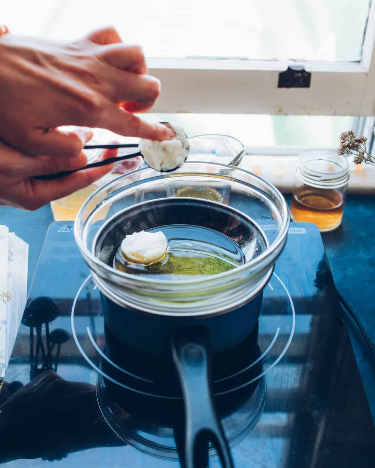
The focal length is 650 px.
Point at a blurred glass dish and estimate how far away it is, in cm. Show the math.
Location: (216, 149)
Opposite edges: (190, 147), (244, 151)
Size in pixels = √((244 - 190)² + (151 - 147)²) = 54 px
Real size ≈ 6.3 cm
Distance = focal length · real size / size in pixels = 650 · 6.3 / 54 = 75.8 cm
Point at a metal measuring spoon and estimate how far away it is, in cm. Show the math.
Location: (116, 158)
Opposite edges: (34, 177), (187, 143)
Size in pixels = √((187 - 34)² + (177 - 143)²) = 157 px
Real size ≈ 12.5 cm
Distance = focal length · real size / size in pixels = 650 · 12.5 / 157 = 51.8 cm
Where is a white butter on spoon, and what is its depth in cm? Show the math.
Location: (166, 151)
Opposite edges: (144, 160), (188, 142)
Size in pixels = √((188 - 144)² + (160 - 142)²) = 48 px
Real size ≈ 4.0 cm
Distance = focal length · real size / size in pixels = 650 · 4.0 / 48 = 54.2 cm
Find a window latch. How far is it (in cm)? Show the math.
Location: (294, 77)
Opposite edges: (278, 79), (311, 75)
Size in pixels = √((311 - 278)² + (79 - 75)²) = 33 px
Real size ≈ 4.1 cm
Distance = focal length · real size / size in pixels = 650 · 4.1 / 33 = 80.8 cm
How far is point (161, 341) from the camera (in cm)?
51.9
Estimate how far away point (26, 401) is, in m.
0.529
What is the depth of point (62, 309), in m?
0.602
